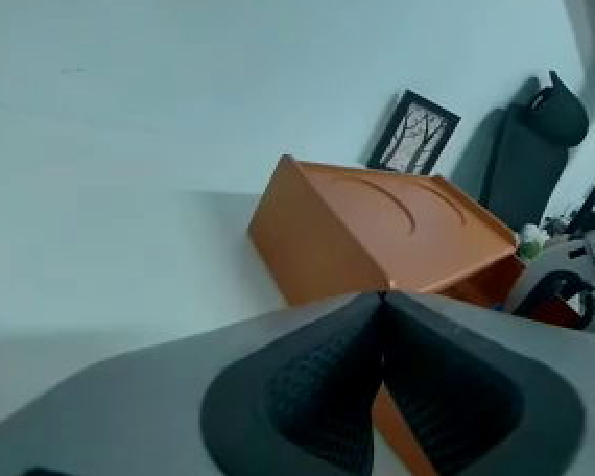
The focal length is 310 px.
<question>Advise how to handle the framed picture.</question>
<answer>Grip it gently by the frame's edges.</answer>
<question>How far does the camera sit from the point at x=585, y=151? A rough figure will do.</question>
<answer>around 1.68m</answer>
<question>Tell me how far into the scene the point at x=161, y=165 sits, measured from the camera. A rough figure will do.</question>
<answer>around 0.36m</answer>
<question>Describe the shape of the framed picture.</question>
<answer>The framed picture is rectangular.</answer>
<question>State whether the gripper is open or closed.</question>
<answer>The gripper is closed, with its fingertips touching or nearly touching.</answer>
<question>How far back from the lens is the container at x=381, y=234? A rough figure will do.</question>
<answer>around 0.24m</answer>
